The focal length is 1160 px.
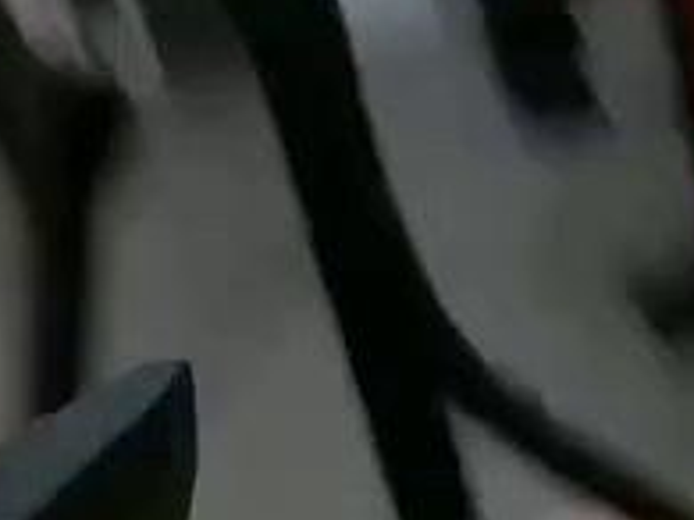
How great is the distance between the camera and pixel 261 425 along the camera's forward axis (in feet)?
9.852

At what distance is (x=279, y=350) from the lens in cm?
335.0

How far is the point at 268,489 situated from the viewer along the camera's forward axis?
2753mm

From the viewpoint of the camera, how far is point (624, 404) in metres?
2.591

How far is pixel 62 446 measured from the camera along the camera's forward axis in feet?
0.284

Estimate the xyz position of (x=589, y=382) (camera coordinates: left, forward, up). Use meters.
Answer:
(-0.575, 2.719, -0.289)

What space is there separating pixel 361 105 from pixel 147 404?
44.1 centimetres

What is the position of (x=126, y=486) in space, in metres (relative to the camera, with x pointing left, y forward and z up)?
(0.016, 0.088, -0.017)

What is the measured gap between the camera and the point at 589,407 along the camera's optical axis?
103.02 inches

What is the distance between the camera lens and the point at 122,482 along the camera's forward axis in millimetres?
88

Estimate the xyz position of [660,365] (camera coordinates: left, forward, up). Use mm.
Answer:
(-741, 2698, -247)

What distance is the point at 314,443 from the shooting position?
286.8cm

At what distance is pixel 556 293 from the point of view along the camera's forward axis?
10.519 ft
